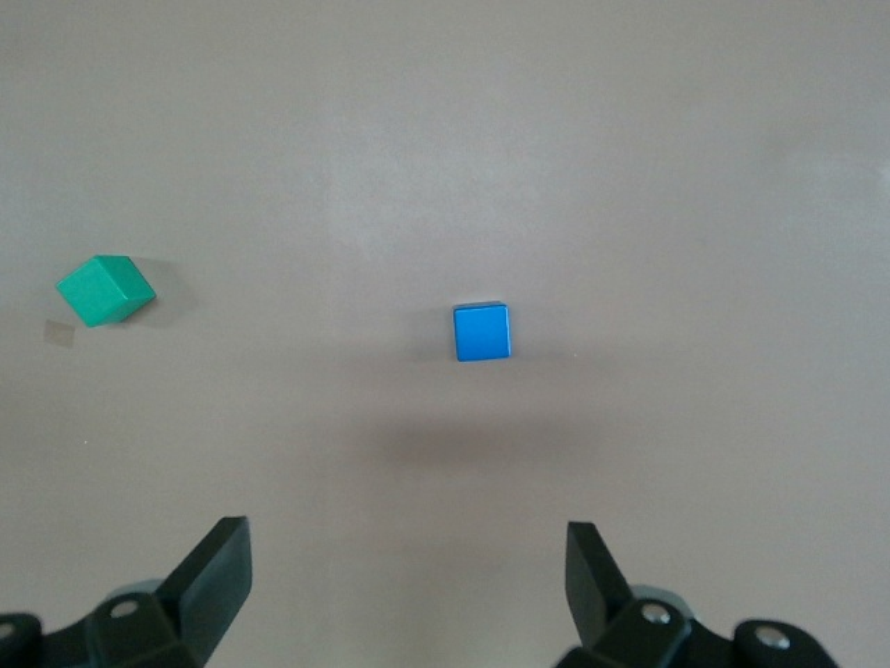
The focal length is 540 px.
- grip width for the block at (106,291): 2.5 in
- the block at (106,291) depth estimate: 19.2 in
